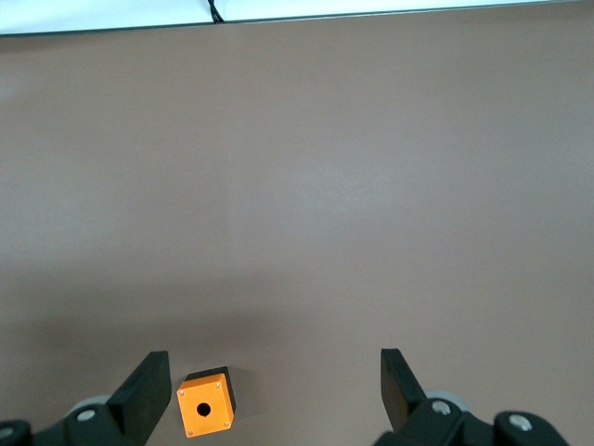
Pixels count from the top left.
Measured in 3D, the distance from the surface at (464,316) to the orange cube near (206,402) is 47 cm.
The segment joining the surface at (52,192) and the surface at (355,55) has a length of 58 cm.
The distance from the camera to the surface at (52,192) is 62 cm.
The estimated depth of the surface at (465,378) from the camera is 64 cm.
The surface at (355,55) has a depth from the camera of 63 cm.
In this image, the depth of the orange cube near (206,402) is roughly 57 cm.
